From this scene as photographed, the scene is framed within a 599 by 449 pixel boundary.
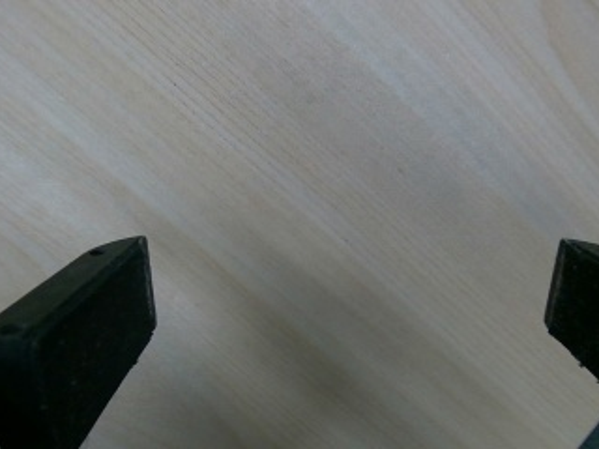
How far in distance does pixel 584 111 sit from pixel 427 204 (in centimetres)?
6.8

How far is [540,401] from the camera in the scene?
0.149m

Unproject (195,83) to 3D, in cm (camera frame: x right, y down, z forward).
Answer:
(-3.3, -4.5, 13.2)

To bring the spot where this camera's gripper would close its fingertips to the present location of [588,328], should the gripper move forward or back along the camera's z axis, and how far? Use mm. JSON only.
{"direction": "back", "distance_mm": 34}

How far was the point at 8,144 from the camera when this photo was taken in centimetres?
12.8

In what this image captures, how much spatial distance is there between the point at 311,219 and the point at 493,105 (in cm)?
7.6

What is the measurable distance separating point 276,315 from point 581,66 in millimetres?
140

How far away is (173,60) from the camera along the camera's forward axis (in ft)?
0.428

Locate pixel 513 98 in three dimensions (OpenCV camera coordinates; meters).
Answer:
(0.076, -0.045, 0.141)

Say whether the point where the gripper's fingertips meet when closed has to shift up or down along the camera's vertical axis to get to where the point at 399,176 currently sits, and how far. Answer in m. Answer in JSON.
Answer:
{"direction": "up", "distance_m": 0.023}

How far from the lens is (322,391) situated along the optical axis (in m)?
0.141

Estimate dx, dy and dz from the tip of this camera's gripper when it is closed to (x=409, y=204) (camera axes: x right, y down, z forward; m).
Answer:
(0.025, -0.013, 0.028)

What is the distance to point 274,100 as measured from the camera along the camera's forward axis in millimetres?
134

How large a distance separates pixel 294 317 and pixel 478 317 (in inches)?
2.61

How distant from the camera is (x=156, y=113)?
13.1 cm

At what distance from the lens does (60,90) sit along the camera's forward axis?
12.8 cm

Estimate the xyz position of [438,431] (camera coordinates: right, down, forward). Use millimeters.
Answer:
(51, 75, 146)

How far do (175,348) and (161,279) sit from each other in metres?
0.024

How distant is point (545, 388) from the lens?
14.9 cm

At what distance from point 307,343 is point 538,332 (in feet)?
0.281

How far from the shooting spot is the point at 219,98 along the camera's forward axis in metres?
0.133

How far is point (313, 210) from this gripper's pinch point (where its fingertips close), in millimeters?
29
